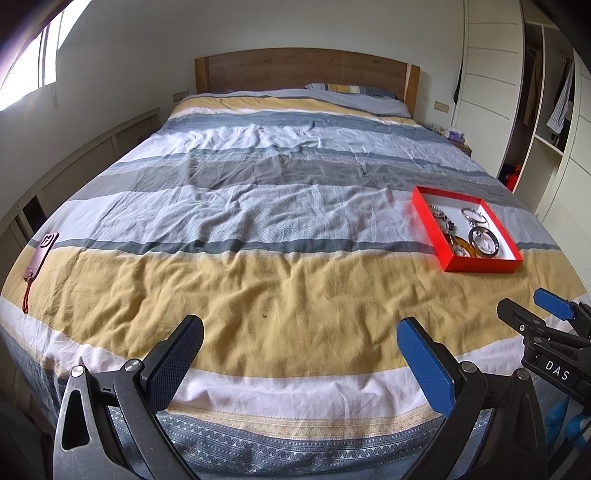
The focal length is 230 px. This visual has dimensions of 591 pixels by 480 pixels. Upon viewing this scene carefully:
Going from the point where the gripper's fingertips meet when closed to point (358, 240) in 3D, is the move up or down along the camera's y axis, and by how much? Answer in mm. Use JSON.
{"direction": "up", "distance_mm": 52}

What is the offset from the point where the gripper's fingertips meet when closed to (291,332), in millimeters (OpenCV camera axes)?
(-9, 50, 99)

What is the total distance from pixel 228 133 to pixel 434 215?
31.63 inches

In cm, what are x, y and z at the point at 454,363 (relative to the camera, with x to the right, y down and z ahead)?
(5.8, 4.2, 6.3)

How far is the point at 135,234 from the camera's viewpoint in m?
0.338

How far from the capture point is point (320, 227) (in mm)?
367

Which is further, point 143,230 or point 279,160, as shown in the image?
point 279,160

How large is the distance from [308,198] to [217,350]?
321 millimetres

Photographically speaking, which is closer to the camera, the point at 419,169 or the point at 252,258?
the point at 252,258

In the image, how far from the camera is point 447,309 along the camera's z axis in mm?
257

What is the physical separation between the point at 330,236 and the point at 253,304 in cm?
16.2

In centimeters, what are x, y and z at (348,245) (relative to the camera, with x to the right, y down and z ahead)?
(7.2, -0.9, 33.8)

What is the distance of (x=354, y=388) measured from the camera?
19.1 centimetres

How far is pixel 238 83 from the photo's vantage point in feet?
4.662

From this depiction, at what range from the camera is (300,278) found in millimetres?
288

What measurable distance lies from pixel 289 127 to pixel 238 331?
88.1cm

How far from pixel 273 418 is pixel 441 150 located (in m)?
1.137

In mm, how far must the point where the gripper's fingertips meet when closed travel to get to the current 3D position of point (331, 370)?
112

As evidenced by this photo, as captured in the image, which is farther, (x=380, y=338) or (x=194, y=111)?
(x=194, y=111)

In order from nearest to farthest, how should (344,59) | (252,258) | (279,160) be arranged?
(252,258), (279,160), (344,59)

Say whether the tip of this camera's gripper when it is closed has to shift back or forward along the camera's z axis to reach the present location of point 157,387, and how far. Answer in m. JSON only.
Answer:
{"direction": "back", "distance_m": 0.073}

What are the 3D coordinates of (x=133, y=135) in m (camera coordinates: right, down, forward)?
(-1.361, -0.948, 1.303)

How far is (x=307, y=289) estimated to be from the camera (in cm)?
27.5

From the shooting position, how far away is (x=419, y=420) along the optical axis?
15.1cm

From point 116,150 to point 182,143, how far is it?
3.402 ft

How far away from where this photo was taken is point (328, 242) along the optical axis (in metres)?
0.342

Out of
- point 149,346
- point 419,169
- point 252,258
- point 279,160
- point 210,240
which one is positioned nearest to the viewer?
point 149,346
